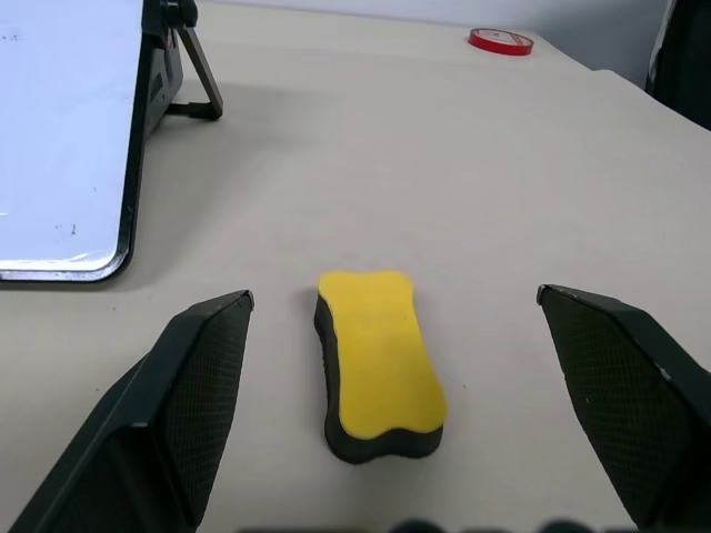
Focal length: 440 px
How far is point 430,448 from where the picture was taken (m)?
About 0.136m.

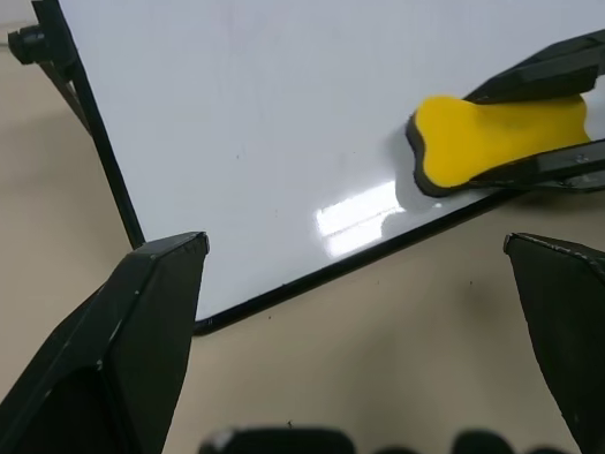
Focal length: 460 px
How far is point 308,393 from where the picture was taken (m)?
About 0.139m.

